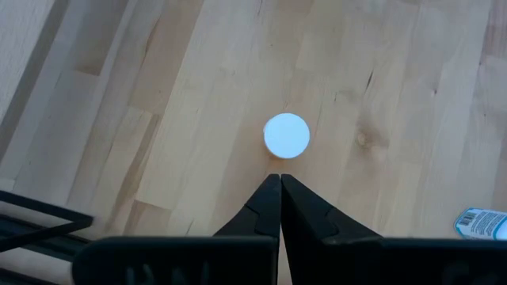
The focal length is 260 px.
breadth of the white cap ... 45 mm
